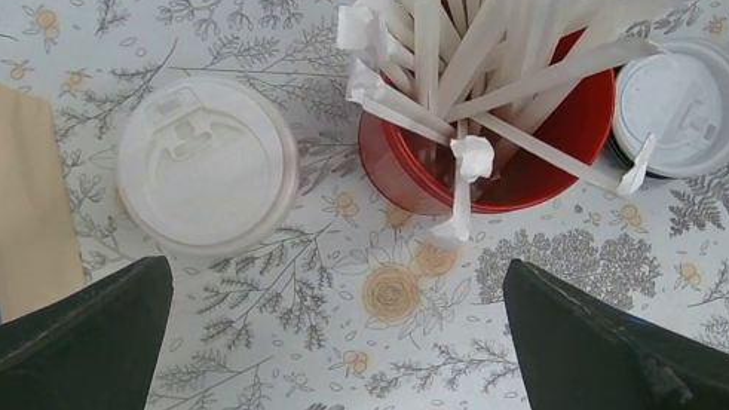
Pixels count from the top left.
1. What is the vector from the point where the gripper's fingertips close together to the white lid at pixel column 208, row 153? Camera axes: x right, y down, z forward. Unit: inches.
-2.5, -1.6, 5.1
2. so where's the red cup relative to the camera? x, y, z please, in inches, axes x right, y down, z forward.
4.4, -1.4, 10.8
